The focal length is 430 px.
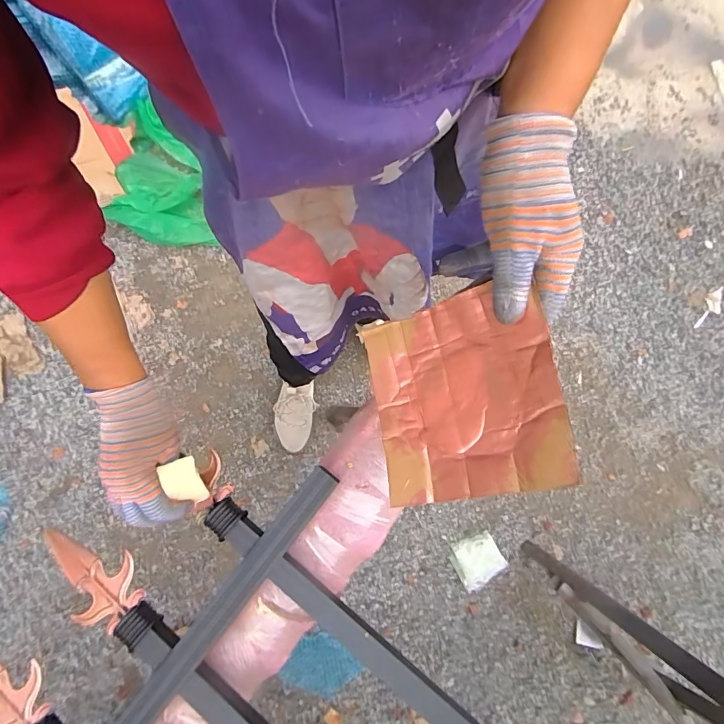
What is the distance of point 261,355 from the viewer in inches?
46.13

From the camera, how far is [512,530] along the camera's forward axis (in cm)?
107.2

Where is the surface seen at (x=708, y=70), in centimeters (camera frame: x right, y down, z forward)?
(106.7, -89.7, 131.1)

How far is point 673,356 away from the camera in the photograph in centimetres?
117.9

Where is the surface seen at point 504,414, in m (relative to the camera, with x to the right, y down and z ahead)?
(0.105, 0.039, 0.315)

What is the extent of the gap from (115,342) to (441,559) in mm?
941

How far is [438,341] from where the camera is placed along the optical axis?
13.95 inches

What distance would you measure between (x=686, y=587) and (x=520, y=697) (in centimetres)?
49.3

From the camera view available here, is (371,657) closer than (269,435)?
Yes

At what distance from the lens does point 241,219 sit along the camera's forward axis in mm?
392

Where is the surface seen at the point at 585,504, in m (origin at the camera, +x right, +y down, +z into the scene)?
(0.570, 0.364, 1.090)

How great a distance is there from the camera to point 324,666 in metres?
0.992

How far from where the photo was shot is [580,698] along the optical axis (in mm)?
989

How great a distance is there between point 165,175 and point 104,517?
941 mm

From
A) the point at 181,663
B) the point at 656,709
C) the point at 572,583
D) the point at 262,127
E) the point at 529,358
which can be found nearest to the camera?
the point at 262,127

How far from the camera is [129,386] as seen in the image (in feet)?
1.293

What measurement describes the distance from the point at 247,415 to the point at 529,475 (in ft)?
3.091

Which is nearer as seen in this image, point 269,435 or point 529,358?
point 529,358

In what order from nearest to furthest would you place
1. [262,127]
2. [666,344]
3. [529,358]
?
[262,127] → [529,358] → [666,344]

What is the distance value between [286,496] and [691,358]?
3.806 ft

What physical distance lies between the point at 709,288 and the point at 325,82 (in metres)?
1.434

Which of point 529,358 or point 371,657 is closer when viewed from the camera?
point 529,358

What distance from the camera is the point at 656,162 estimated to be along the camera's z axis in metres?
1.291
